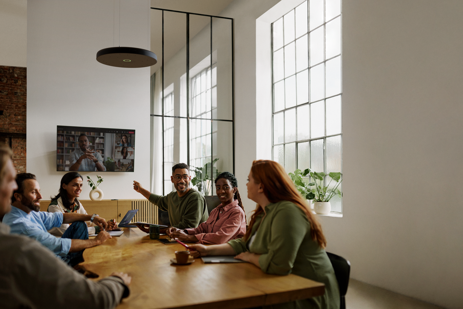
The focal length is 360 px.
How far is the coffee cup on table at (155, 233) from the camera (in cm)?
273.6
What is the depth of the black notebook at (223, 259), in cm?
194.6
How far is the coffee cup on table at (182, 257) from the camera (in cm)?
184.2
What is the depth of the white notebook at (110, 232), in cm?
299.8
